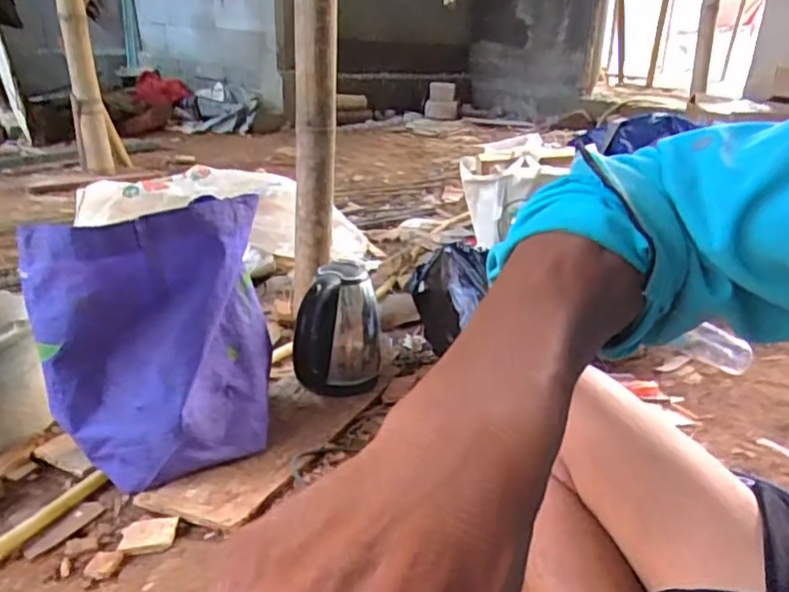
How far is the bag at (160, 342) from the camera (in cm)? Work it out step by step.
Edge pixels: (142, 216), (140, 492)
True size ≈ 37.8 cm
Size in the image = √((142 − 140)² + (492 − 216)²) = 276 px
Focal length ≈ 620 px
Depth = focal length × true size ÷ size in the image = 620 × 37.8 ÷ 276 = 84.9 cm
